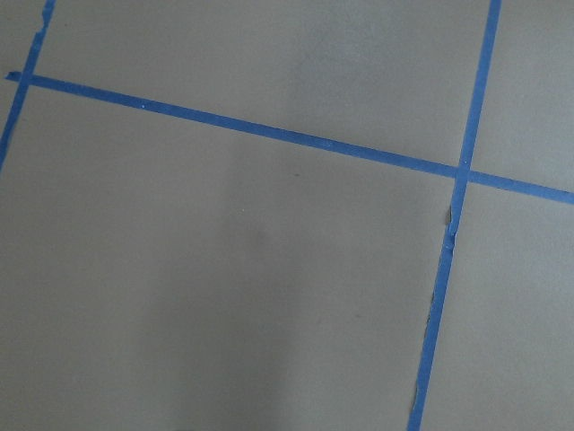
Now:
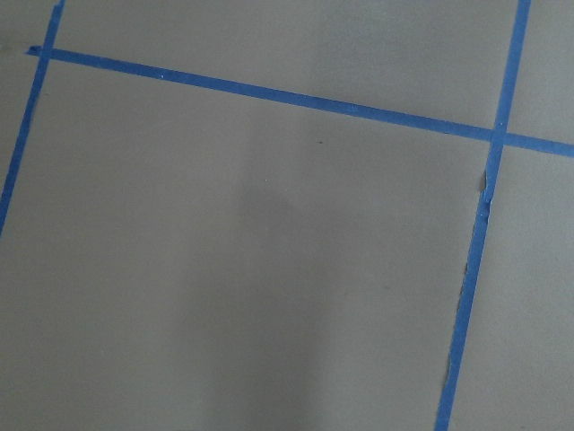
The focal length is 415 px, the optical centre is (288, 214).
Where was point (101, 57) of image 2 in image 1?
[82, 86]
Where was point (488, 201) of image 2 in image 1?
[453, 234]
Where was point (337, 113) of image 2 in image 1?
[313, 148]
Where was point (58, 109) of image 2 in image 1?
[37, 135]
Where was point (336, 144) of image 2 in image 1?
[312, 177]
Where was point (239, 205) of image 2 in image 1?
[216, 234]
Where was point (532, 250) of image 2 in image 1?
[493, 281]
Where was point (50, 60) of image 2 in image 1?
[30, 86]
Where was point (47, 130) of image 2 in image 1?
[24, 156]
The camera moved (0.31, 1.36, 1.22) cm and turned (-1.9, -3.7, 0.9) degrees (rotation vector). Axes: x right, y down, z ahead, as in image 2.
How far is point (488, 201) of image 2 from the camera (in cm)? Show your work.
Same point in image 1: (453, 234)
Lens distortion: small
Without the rotation = (453, 234) rotated by (1.9, 3.7, -0.9) degrees = (485, 218)
Disparity in y = 218 - 201 = 17 px
Pixels from centre = 218 - 214 = 4 px
Depth = (focal length * move down - pixels from centre * move ahead) / disparity = (415 * 1.36 - 4 * 1.22) / 17 = (564.4 - 4.88) / 17 = 559.52 / 17 = 32.9 cm
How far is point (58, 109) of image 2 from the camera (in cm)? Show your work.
Same point in image 1: (37, 135)
Lens distortion: small
Without the rotation = (37, 135) rotated by (1.9, 3.7, -0.9) degrees = (70, 127)
Disparity in y = 127 - 109 = 18 px
Pixels from centre = 127 - 214 = -87 px
Depth = (focal length * move down - pixels from centre * move ahead) / disparity = (415 * 1.36 - (-87) * 1.22) / 18 = (564.4 - (-106.14)) / 18 = 670.54 / 18 = 37.3 cm
